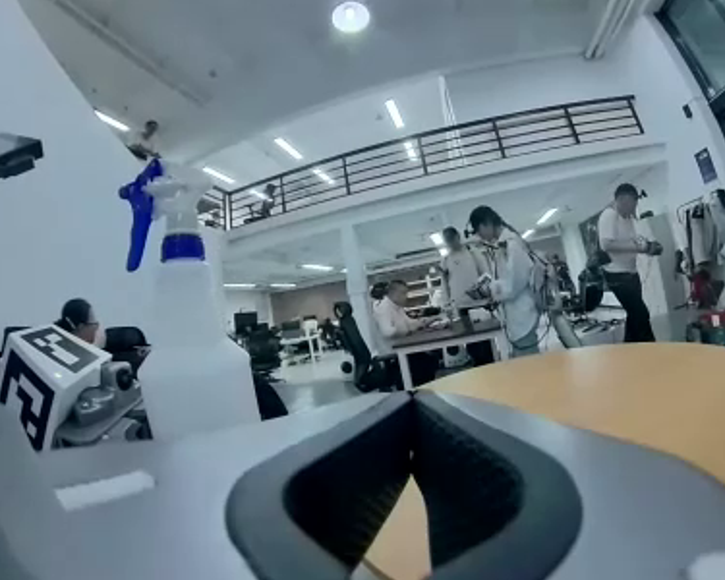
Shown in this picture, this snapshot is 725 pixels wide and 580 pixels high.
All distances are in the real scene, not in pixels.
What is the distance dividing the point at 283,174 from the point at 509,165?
3.69 m

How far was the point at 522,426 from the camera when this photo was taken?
0.251 ft

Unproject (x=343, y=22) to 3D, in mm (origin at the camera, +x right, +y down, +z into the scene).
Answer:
(-406, -3399, 2908)

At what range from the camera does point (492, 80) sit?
3457mm

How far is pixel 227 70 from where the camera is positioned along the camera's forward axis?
150.52 inches

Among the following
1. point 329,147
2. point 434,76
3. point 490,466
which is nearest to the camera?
point 490,466

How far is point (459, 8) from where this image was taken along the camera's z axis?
2.88m

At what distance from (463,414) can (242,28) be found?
16.667ft

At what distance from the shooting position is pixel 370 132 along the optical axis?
445.0cm

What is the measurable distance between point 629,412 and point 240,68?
5610 mm

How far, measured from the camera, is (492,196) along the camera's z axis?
352.7cm

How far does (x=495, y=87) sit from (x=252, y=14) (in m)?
3.69

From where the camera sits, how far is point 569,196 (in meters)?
3.66

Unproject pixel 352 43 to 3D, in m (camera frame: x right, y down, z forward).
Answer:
(-0.294, -3.607, 3.492)

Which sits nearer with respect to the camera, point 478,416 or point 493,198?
point 478,416

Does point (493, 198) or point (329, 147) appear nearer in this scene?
point (493, 198)

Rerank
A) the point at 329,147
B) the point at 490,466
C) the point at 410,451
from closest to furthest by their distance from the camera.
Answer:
the point at 490,466 → the point at 410,451 → the point at 329,147

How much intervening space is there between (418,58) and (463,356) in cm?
431.6

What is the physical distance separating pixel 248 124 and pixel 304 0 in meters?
2.26

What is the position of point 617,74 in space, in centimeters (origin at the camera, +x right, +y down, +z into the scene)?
(379.6, -327.1, 266.5)

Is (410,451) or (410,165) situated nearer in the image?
(410,451)

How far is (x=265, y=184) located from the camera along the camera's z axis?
16.632 feet

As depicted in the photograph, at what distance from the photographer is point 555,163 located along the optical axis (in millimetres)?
3071
